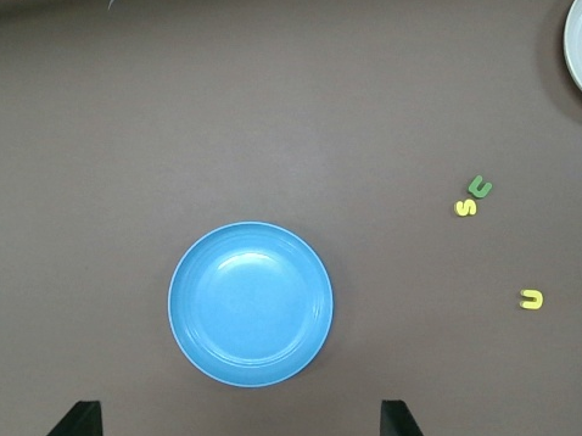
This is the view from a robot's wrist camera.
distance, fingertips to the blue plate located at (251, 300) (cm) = 41.9
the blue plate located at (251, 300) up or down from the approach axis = down
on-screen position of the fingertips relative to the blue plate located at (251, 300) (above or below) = below
